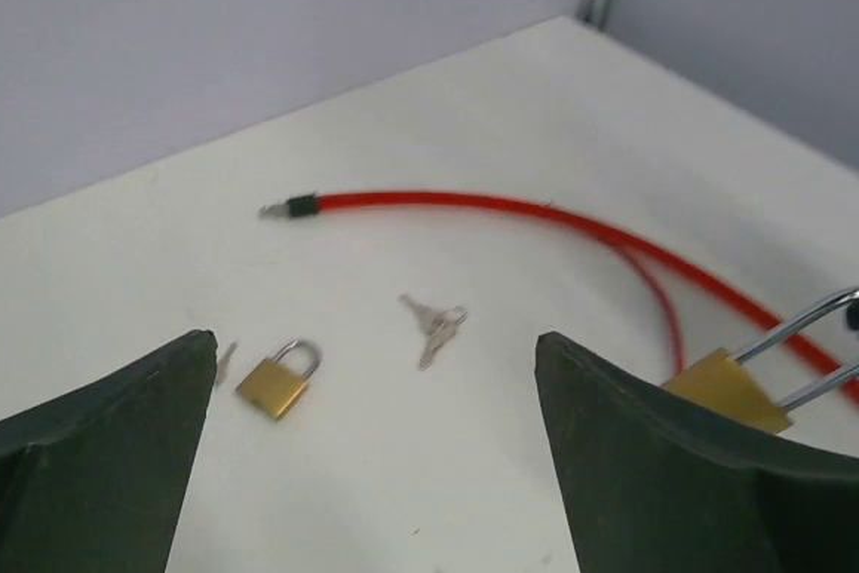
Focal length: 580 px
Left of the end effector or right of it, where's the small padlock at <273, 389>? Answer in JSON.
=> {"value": "left"}
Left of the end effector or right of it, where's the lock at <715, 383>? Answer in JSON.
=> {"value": "right"}
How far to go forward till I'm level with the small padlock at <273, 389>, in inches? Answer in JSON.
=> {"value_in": 4.0}
